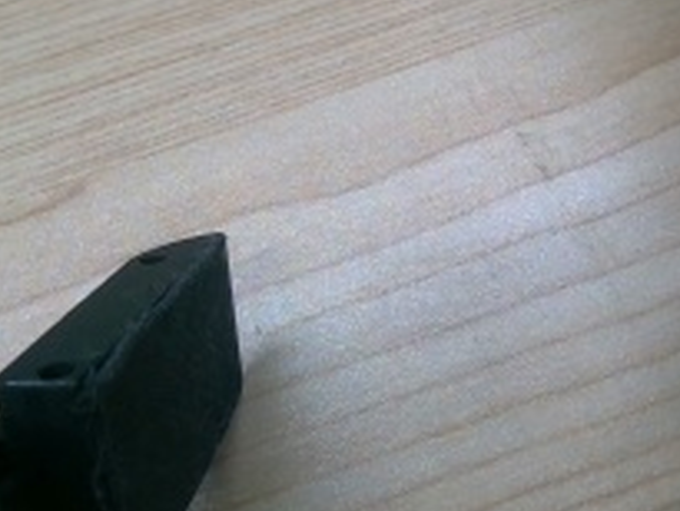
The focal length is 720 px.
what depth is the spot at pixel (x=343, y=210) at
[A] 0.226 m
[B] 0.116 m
B

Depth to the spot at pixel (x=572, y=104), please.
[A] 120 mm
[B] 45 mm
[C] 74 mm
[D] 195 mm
A

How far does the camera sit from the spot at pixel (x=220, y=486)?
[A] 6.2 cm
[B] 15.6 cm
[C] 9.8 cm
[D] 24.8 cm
C

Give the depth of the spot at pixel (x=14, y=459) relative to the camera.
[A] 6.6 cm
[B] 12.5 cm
A

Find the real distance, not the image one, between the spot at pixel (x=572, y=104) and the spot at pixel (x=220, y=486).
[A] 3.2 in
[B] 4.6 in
A

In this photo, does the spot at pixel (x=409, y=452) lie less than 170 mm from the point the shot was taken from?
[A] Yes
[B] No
A

